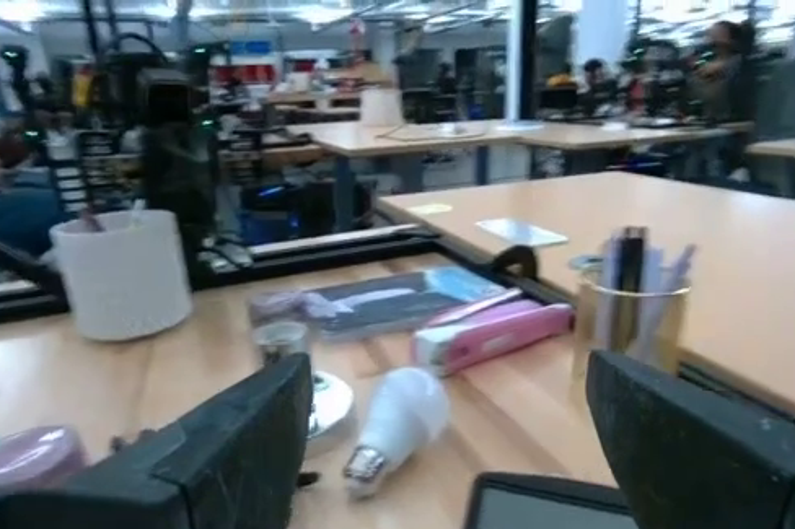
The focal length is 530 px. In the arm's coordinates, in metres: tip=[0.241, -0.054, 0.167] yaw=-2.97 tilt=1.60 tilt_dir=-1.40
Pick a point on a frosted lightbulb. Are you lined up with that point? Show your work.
Frosted lightbulb: pixel (408, 417)
Going straight down, the gripper lands: below the picture
Error right in the picture: about -0.013 m
Error up in the picture: about 0.196 m
Picture right, in the arm's axes = (cos(yaw), sin(yaw)) = (cos(-2.97), sin(-2.97)) = (-0.985, -0.171)
Picture up, in the arm's axes = (-sin(yaw), cos(yaw)) = (0.171, -0.985)
Move = error right * picture right + error up * picture up = -0.013 * (-0.985, -0.171) + 0.196 * (0.171, -0.985) = (0.046, -0.191) m
Target = tip + move = (0.241, -0.054) + (0.046, -0.191) = (0.287, -0.245) m
Distance to move = sqrt(0.046^2 + (-0.191)^2) = 0.196 m
Lined up (within 0.02 m)? 0.196 >= 0.02, so no
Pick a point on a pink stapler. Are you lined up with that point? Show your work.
Pink stapler: pixel (497, 324)
Going straight down, the gripper lands: below the picture
Error right in the picture: about 0.070 m
Error up in the picture: about 0.344 m
Picture right, in the arm's axes = (cos(yaw), sin(yaw)) = (cos(-2.97), sin(-2.97)) = (-0.985, -0.171)
Picture up, in the arm's axes = (-sin(yaw), cos(yaw)) = (0.171, -0.985)
Move = error right * picture right + error up * picture up = 0.070 * (-0.985, -0.171) + 0.344 * (0.171, -0.985) = (-0.010, -0.351) m
Target = tip + move = (0.241, -0.054) + (-0.010, -0.351) = (0.231, -0.405) m
Distance to move = sqrt((-0.010)^2 + (-0.351)^2) = 0.351 m
Lined up (within 0.02 m)? 0.351 >= 0.02, so no
